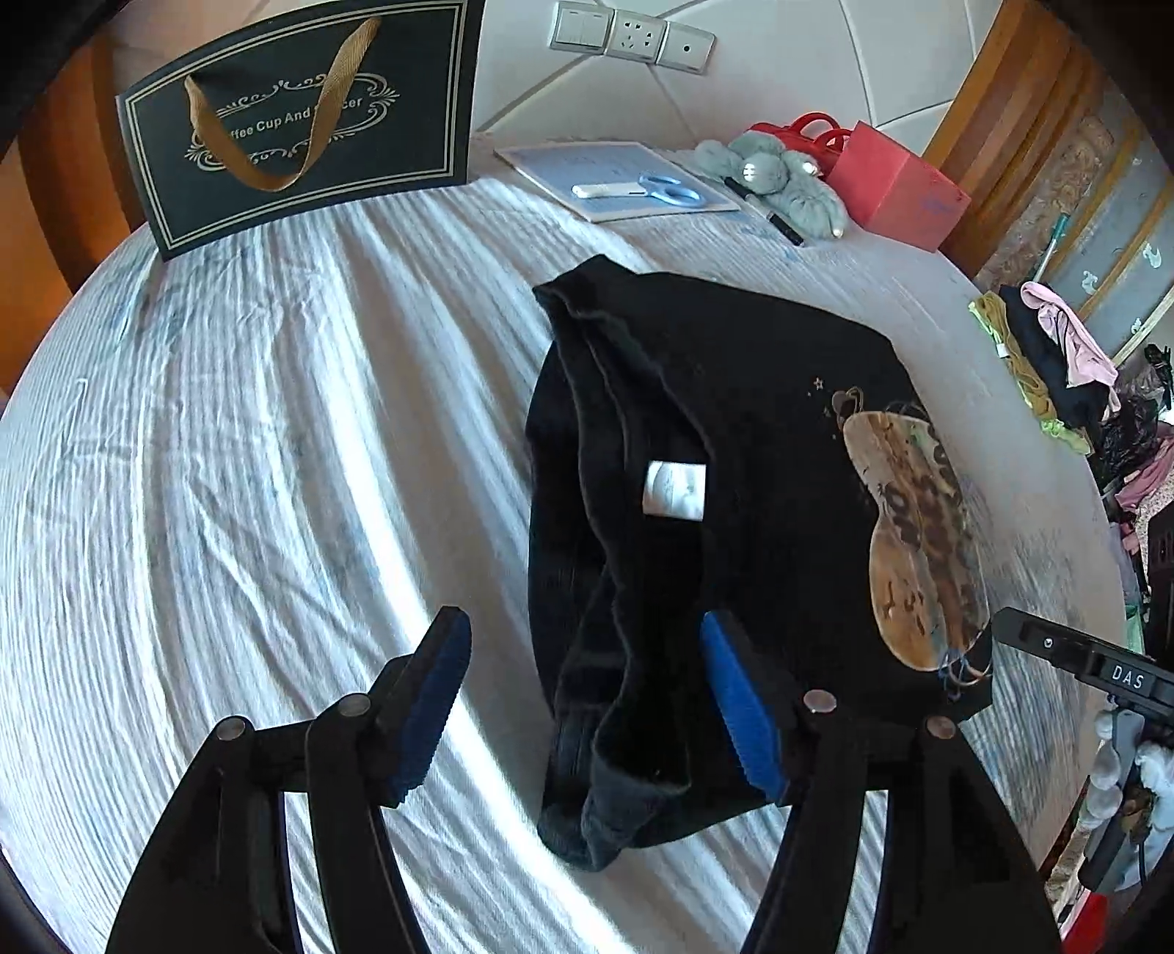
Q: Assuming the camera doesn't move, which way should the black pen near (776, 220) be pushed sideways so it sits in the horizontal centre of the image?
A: left
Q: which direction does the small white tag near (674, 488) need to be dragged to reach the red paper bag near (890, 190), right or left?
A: right
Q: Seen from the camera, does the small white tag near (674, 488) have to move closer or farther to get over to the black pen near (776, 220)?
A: farther
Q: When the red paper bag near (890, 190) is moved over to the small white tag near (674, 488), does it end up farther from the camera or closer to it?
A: closer
